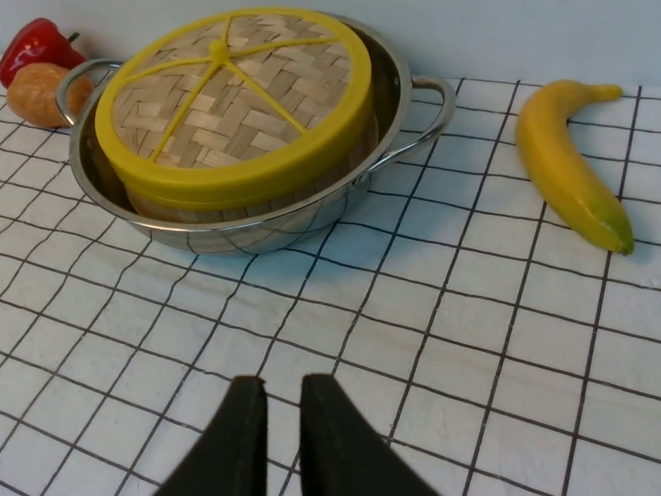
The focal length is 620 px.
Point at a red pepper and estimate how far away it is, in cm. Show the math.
Pixel: (40, 45)
Opposite edges: (0, 59), (76, 37)
Size in the image = √((76 − 0)² + (59 − 37)²) = 79 px
Real size ≈ 8.6 cm
Distance from the camera = focal length × real size ÷ size in the image = 620 × 8.6 ÷ 79 = 67.5 cm
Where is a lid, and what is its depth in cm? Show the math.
Pixel: (235, 105)
Opposite edges: (99, 140), (370, 77)
Size in the image = √((370 − 99)² + (140 − 77)²) = 278 px
Real size ≈ 21.2 cm
Distance from the camera = focal length × real size ÷ size in the image = 620 × 21.2 ÷ 278 = 47.3 cm
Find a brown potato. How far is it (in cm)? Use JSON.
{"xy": [30, 90], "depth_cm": 63.6}
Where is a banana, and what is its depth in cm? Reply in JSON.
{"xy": [578, 197], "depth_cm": 42.1}
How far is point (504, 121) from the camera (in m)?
0.524
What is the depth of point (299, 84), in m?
0.455
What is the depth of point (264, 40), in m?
0.490
